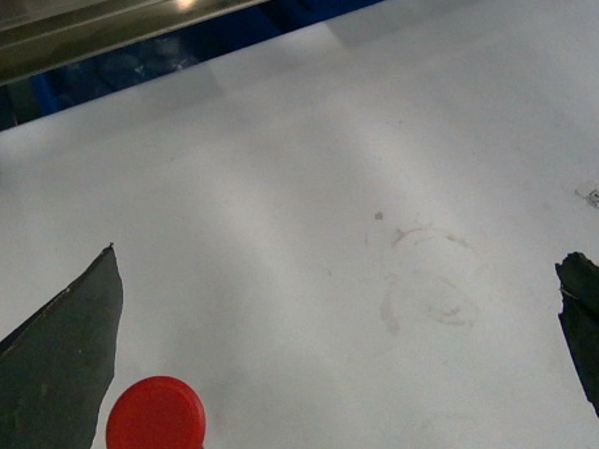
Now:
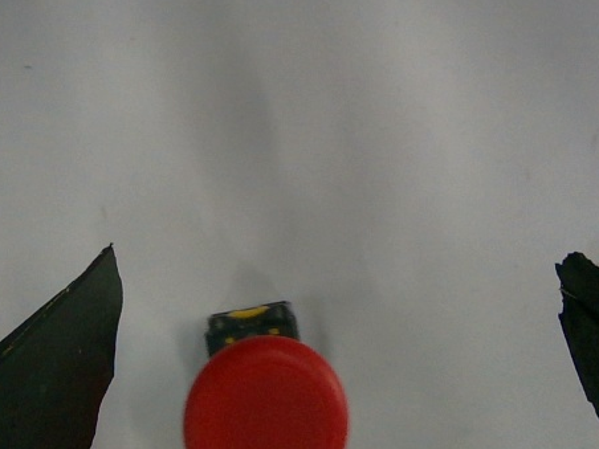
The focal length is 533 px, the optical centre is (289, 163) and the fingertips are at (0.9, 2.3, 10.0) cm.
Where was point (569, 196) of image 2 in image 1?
[359, 279]
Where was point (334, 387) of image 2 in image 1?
[197, 405]
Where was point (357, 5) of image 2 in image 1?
[200, 196]
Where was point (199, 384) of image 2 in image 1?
[118, 402]
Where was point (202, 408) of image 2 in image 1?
[120, 417]
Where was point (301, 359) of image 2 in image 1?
[178, 386]
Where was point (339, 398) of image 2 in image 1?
[200, 413]
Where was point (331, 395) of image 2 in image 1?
[195, 410]
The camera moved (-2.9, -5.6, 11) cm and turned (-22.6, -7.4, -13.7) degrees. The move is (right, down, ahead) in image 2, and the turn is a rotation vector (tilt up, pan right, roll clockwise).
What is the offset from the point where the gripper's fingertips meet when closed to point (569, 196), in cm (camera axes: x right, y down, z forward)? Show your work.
Match in image 1: (359, 279)
Lens distortion: small
Corrected for the turn = (359, 279) rotated by (22.6, 7.4, 13.7) degrees = (425, 90)
Parallax in x = 425 - 569 = -144 px
Pixels from centre = 425 - 289 = 136 px
Depth = (focal length * move right - pixels from centre * move ahead) / parallax = (533 * (-2.9) - 136 * 11) / (-144) = (-1545.7 - 1496) / (-144) = -3041.7 / (-144) = 21.1 cm
Right of the camera = (x - centre x) * depth / focal length = (569 - 289) * 21.1 / 533 = 11.1 cm
Down from the camera = (y - centre y) * depth / focal length = (196 - 163) * 21.1 / 533 = 1.3 cm
From the fingertips = (right, down, depth) - fingertips = (11.1, 1.3, 21.1) - (0.9, 2.3, 10.0) = (10.2, -1.0, 11.1) cm
Between the fingers? no
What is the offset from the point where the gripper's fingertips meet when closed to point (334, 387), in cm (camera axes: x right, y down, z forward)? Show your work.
Match in image 1: (197, 405)
Lens distortion: small
Corrected for the turn = (197, 405) rotated by (22.6, 7.4, 13.7) degrees = (246, 162)
Parallax in y = 162 - 387 = -225 px
Pixels from centre = 162 - 163 = -1 px
Depth = (focal length * move down - pixels from centre * move ahead) / parallax = (533 * (-5.6) - (-1) * 11) / (-225) = (-2984.8 - (-11)) / (-225) = -2973.8 / (-225) = 13.2 cm
Right of the camera = (x - centre x) * depth / focal length = (334 - 289) * 13.2 / 533 = 1.1 cm
Down from the camera = (y - centre y) * depth / focal length = (387 - 163) * 13.2 / 533 = 5.5 cm
From the fingertips = (right, down, depth) - fingertips = (1.1, 5.5, 13.2) - (0.9, 2.3, 10.0) = (0.2, 3.2, 3.2) cm
Between the fingers? no
